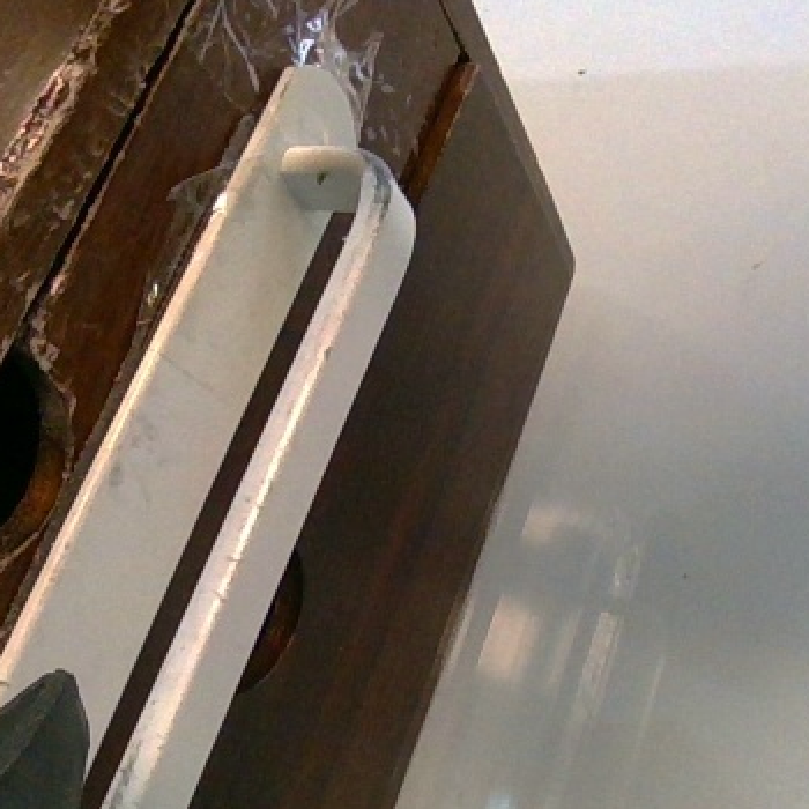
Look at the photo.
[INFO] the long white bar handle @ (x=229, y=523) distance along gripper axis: 2.2 inches
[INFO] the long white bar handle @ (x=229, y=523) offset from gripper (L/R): 1.2 inches to the left
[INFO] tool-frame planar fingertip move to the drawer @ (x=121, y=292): 2.0 inches to the left; 0.8 inches up
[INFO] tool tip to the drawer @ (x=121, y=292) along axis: 3.4 inches
